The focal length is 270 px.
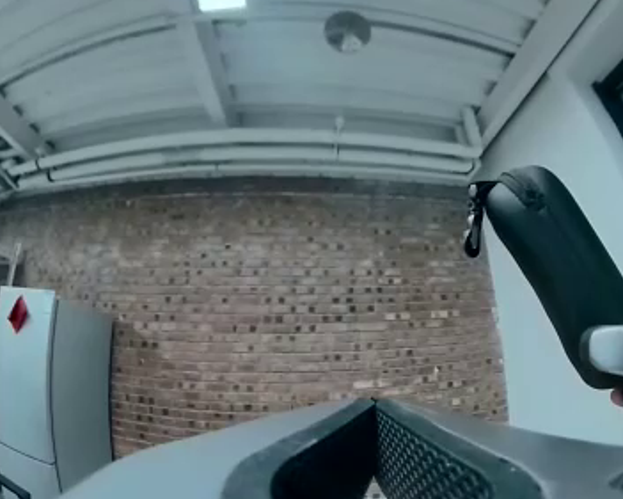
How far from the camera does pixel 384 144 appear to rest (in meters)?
1.567

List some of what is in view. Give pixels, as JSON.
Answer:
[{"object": "case", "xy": [563, 299]}]

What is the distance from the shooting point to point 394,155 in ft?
5.423

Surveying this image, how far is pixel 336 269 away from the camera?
1715 mm

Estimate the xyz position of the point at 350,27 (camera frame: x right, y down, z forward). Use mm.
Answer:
(113, -887, 903)

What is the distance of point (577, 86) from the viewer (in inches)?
33.88

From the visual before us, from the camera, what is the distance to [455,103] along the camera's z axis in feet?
5.239

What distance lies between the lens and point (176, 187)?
1.975m

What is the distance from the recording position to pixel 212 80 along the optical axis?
4.585ft

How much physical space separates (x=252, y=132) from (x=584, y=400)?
2.313 metres

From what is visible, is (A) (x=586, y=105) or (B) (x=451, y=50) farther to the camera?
(B) (x=451, y=50)

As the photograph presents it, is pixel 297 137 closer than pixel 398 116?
Yes

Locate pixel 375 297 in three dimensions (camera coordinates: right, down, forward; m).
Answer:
(0.399, 0.305, 1.641)

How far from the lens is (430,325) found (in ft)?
5.109

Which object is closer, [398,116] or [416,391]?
[416,391]

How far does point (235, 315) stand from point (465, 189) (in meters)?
1.957

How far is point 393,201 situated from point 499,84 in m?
1.104

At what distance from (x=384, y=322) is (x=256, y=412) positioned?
37.09 inches
